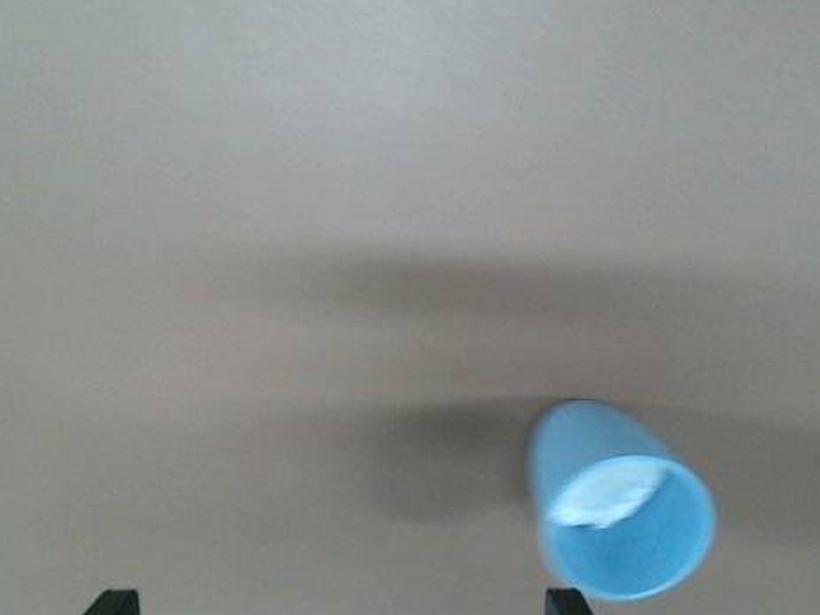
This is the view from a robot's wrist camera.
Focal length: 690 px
Determine if the greyer blue cup at x=624, y=514 is positioned left of the end effector.
Answer: no
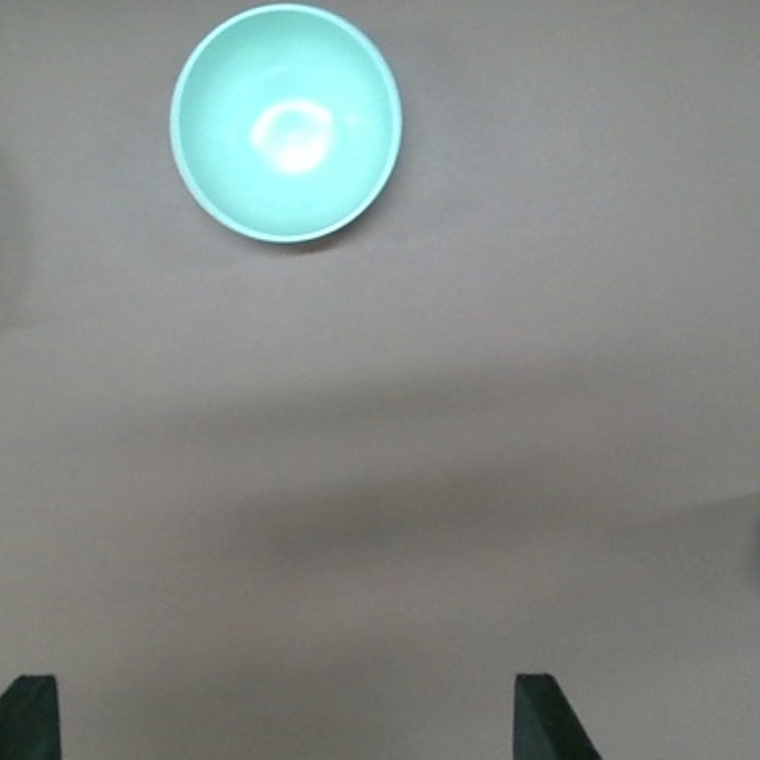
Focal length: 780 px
Determine if the mint-green bowl at x=284, y=102 is positioned left of the end effector.
Answer: yes
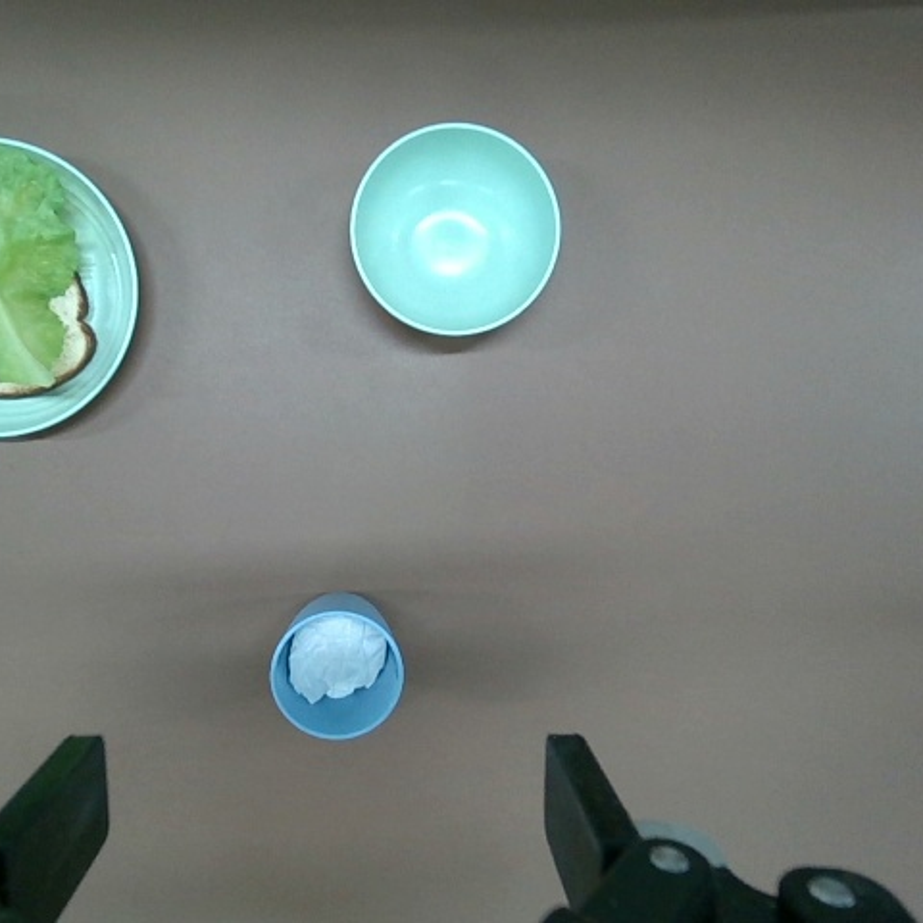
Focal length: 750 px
Determine if the mint-green bowl at x=456, y=220 is positioned left of the end effector.
Answer: no
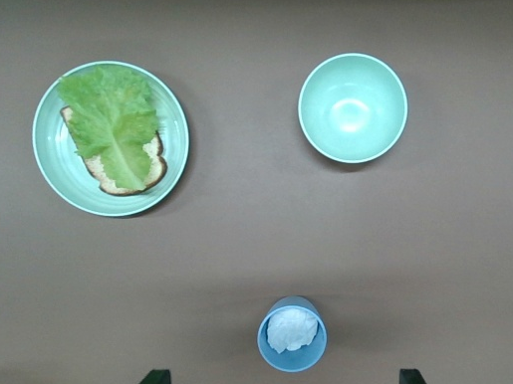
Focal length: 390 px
Determine if the mint-green bowl at x=353, y=98 is positioned left of the end effector.
Answer: no
